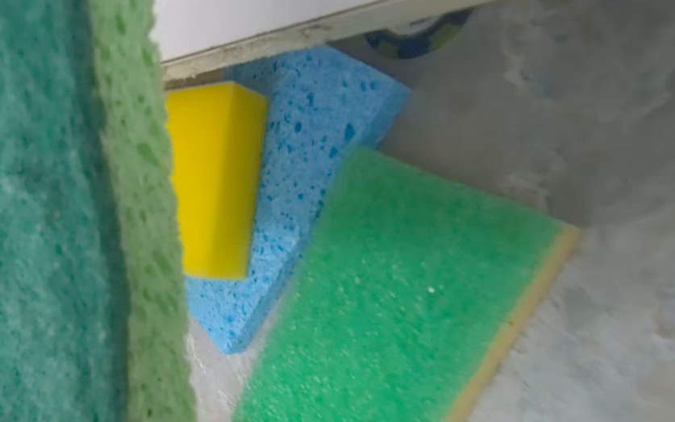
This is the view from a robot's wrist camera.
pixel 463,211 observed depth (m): 0.19
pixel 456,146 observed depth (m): 0.22
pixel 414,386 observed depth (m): 0.19
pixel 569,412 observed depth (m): 0.19
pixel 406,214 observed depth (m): 0.20
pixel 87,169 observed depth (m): 0.07
